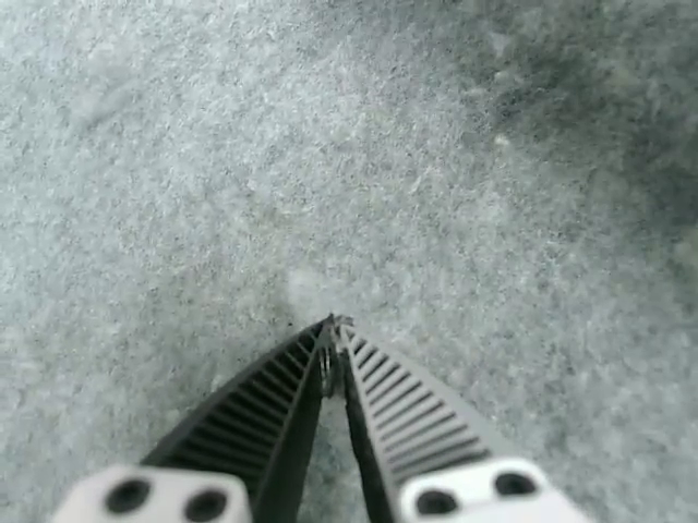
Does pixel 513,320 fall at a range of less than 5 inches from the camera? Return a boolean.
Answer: false
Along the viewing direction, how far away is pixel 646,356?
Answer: The depth of pixel 646,356 is 5 inches.
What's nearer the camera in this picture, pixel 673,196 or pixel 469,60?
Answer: For pixel 673,196 versus pixel 469,60, closer to the camera is pixel 673,196.
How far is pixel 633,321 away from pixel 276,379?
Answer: The real-world distance between pixel 633,321 and pixel 276,379 is approximately 4 inches.
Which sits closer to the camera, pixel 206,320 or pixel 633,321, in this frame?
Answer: In the comparison between pixel 206,320 and pixel 633,321, the closer to the camera is pixel 633,321.
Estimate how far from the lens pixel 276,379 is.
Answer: From where the picture was taken, pixel 276,379 is about 4 inches away.
